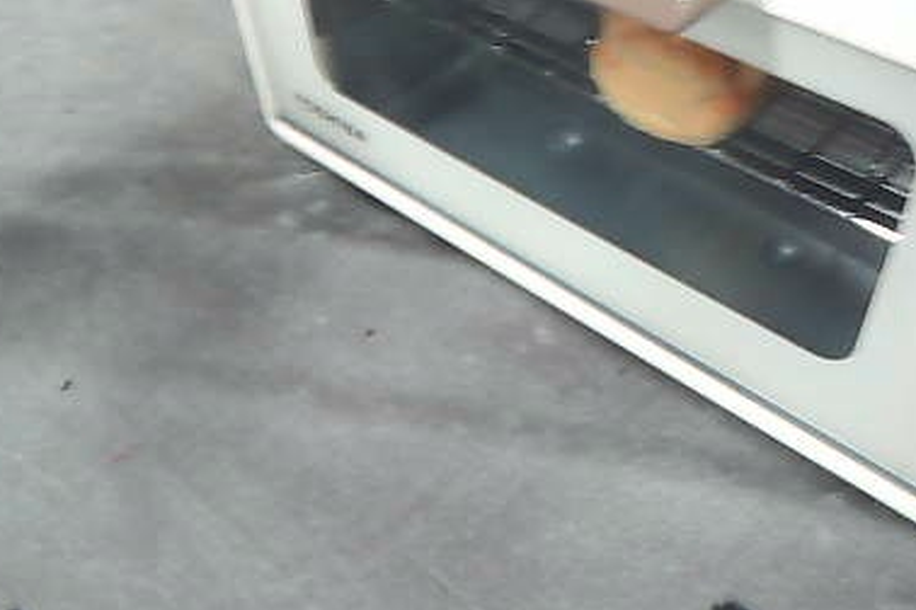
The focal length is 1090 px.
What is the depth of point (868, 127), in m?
0.259
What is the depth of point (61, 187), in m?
0.515
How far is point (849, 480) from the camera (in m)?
0.342
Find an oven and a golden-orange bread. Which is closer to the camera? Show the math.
Oven: at (888, 119), depth ~ 24.8 cm
Golden-orange bread: at (682, 93), depth ~ 32.6 cm
Depths: 24.8 < 32.6
Closer to the camera: oven
